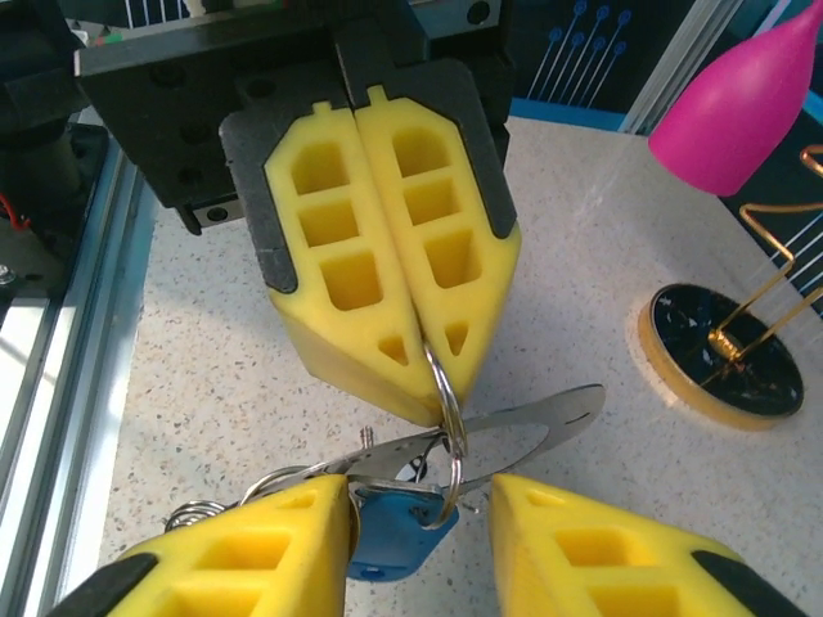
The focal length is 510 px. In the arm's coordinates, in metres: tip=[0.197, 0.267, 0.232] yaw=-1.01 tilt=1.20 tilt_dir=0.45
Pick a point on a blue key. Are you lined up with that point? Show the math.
Blue key: at (395, 545)
Going straight down, the gripper lands at: (403, 524)
Offset right in the picture ≈ 0.001 m
Offset up in the picture ≈ -0.001 m
Picture right, in the arm's axes = (cos(yaw), sin(yaw)) = (cos(-1.01), sin(-1.01)) = (0.532, -0.847)
Picture up, in the arm's axes = (-sin(yaw), cos(yaw)) = (0.847, 0.532)
Move = offset right × picture right + offset up × picture up = 0.001 × (0.532, -0.847) + (-0.001) × (0.847, 0.532) = (0.000, -0.001) m
New position = tip + move = (0.197, 0.267) + (0.000, -0.001) = (0.197, 0.266) m
Length of the move = √(0.000² + (-0.001)²) = 0.001 m
Lined up (within 0.02 m)? 0.001 < 0.02, so yes
